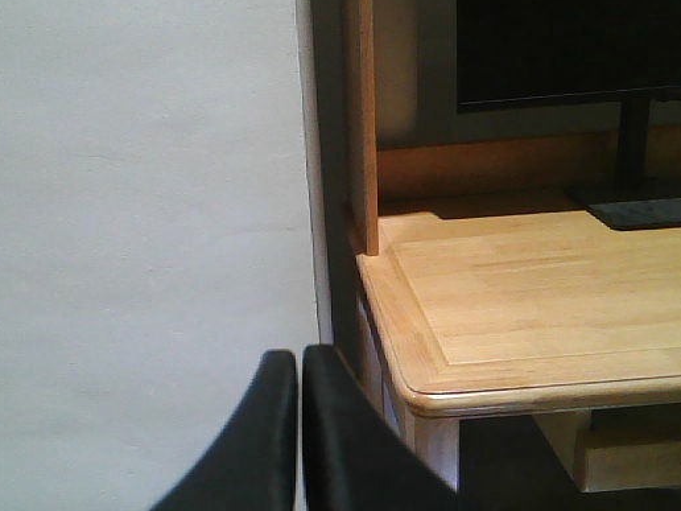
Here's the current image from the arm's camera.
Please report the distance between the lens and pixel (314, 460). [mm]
97 millimeters

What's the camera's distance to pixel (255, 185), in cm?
76.2 centimeters

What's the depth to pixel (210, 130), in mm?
735 millimeters

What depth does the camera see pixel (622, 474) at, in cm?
57.6 centimeters

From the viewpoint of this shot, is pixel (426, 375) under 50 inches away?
yes

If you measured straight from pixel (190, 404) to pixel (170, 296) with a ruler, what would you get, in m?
0.158 meters

